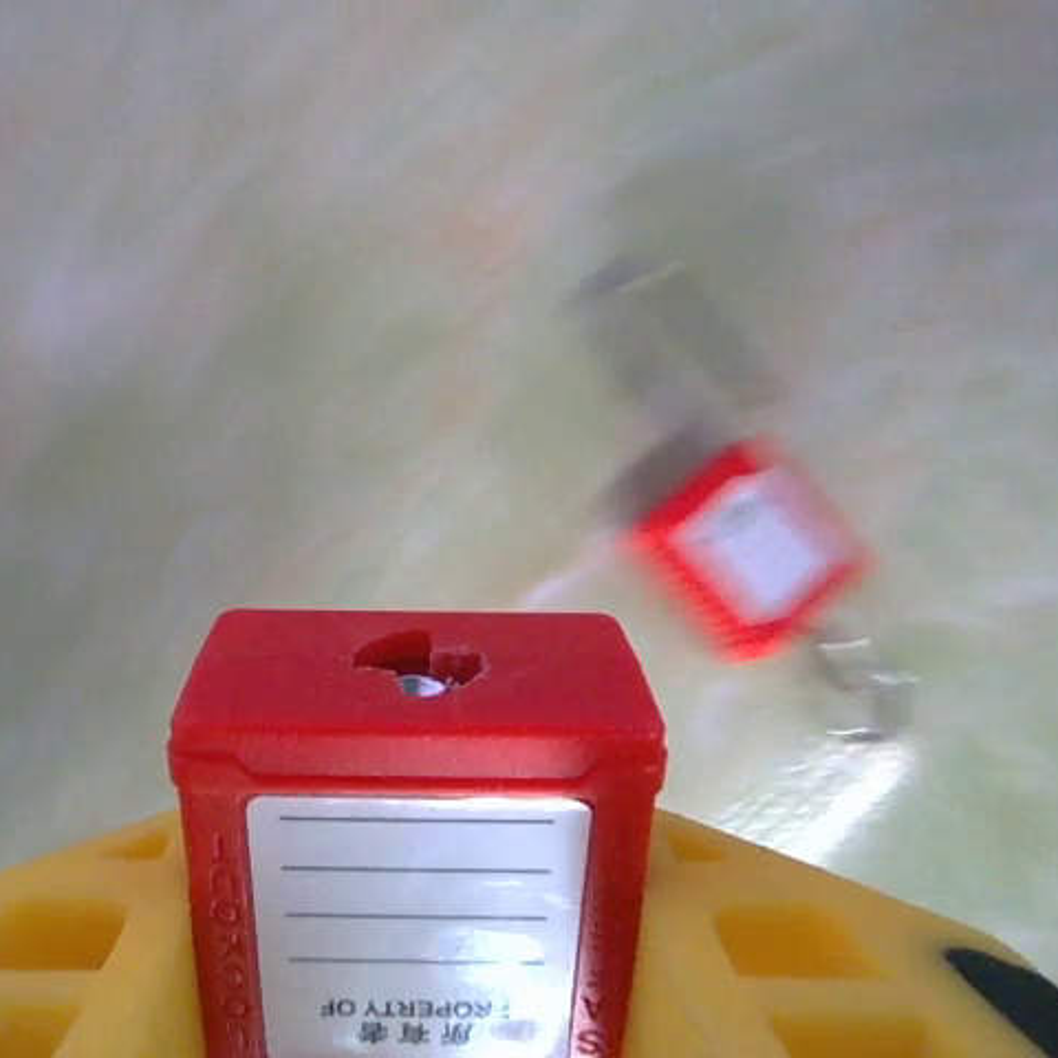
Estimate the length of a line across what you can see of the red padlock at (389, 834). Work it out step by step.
Actual size ≈ 3.6 cm
Edges: (184, 834), (649, 834)
Apparent size = 649 - 184 = 465 px
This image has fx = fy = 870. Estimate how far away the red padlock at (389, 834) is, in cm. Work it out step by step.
Depth = focal length · actual size / apparent size = 870 · 3.6 / 465 = 6.7 cm
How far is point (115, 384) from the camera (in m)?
0.23
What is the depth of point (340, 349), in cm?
23.8
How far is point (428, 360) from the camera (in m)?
0.24
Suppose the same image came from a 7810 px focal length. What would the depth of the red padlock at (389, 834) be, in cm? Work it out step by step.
Depth = focal length · actual size / apparent size = 7810 · 3.6 / 465 = 60.5 cm
